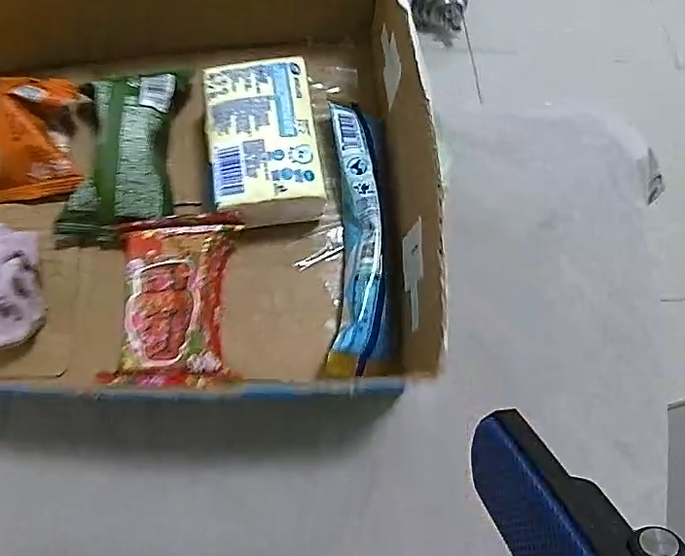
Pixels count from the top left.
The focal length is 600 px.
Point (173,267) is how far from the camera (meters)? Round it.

0.32

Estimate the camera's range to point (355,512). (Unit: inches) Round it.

13

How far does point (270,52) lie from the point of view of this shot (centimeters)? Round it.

39

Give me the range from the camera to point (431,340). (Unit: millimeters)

261

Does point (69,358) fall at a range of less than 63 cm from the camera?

yes

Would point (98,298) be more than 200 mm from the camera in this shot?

yes

